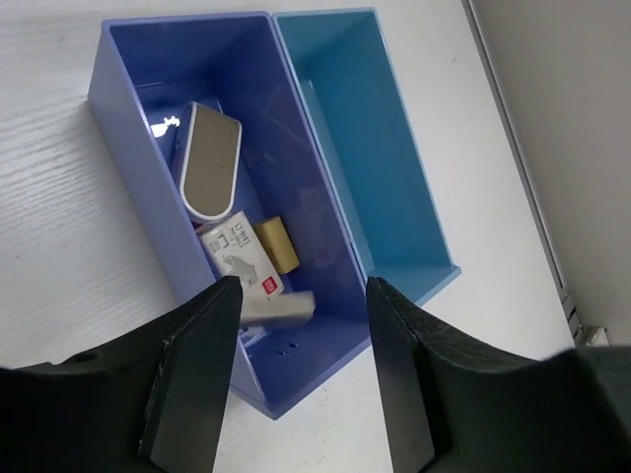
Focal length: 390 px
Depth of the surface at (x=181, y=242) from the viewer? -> The surface at (x=181, y=242) sits about 16.2cm away.
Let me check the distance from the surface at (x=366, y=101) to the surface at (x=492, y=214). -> Around 23.7cm.
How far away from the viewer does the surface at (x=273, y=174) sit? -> That's 21.9cm.
